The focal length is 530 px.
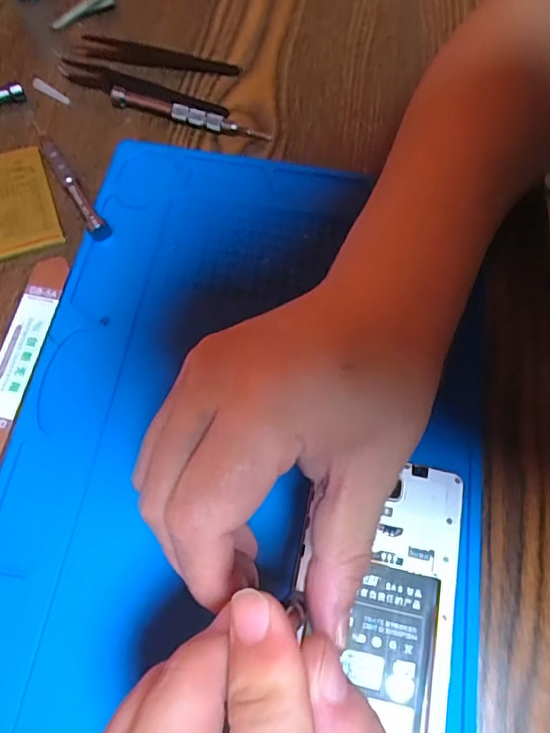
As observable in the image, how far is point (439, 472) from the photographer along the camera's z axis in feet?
0.832

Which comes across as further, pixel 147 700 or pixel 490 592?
pixel 490 592

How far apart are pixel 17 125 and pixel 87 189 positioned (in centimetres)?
7.3

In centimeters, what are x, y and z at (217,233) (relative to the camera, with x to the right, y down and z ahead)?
(-3.4, -7.8, 31.2)

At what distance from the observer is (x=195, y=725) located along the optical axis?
11.7 centimetres

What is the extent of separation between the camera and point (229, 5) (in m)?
0.392

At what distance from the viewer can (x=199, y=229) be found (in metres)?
0.312

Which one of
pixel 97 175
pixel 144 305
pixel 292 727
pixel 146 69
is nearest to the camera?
pixel 292 727

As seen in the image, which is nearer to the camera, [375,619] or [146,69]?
[375,619]

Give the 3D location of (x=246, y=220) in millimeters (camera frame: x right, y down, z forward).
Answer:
(-17, -86, 316)

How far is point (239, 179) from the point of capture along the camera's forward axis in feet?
1.063

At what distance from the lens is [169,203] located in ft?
1.045

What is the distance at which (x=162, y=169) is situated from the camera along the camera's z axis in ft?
1.067

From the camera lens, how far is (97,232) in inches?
11.94

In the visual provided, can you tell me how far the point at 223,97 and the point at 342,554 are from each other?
31.1cm

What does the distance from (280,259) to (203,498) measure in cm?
18.9

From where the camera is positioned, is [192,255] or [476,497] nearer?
[476,497]

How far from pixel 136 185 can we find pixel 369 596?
260 mm

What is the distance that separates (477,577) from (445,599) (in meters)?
0.020

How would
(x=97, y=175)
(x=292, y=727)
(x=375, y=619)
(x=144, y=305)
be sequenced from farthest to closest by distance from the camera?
1. (x=97, y=175)
2. (x=144, y=305)
3. (x=375, y=619)
4. (x=292, y=727)

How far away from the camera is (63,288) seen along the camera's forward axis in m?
0.292

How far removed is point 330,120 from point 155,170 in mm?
119

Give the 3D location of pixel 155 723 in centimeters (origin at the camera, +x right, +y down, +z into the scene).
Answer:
(-2.6, 7.8, 11.7)
